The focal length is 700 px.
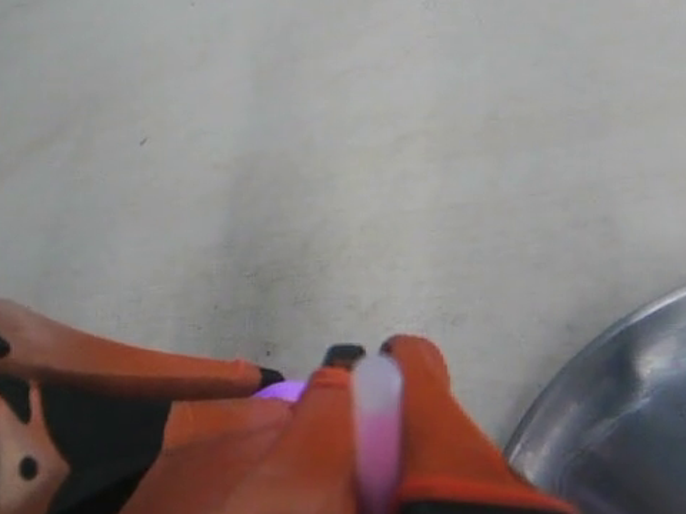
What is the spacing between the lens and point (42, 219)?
19.18 inches

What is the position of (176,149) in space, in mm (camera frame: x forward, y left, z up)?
(445, 105, 68)

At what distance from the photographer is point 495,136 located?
1.087 feet

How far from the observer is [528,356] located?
0.29 m

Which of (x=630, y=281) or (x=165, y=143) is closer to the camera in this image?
(x=630, y=281)

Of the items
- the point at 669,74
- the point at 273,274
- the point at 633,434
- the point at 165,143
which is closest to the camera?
the point at 633,434

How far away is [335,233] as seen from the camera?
359 mm

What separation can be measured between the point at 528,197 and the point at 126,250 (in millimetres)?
247

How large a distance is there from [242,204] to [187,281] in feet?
0.17

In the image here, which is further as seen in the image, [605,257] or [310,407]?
[605,257]

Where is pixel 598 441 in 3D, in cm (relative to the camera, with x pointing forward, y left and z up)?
(25.6, -9.1, -6.6)

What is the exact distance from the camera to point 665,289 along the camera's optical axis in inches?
10.56

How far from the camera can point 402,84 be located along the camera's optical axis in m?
0.37

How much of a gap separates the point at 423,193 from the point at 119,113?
255 mm

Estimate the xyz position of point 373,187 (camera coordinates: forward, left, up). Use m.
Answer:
(0.357, -0.016, 0.035)

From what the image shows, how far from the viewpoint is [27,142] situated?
53.3 centimetres

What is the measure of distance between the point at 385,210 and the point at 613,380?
0.14 metres

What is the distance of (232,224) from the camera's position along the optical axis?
39.7 centimetres

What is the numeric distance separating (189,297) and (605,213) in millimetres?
222

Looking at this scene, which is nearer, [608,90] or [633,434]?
[633,434]

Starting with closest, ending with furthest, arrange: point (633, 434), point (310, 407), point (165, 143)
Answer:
point (310, 407) → point (633, 434) → point (165, 143)

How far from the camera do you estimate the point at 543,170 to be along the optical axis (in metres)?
0.31
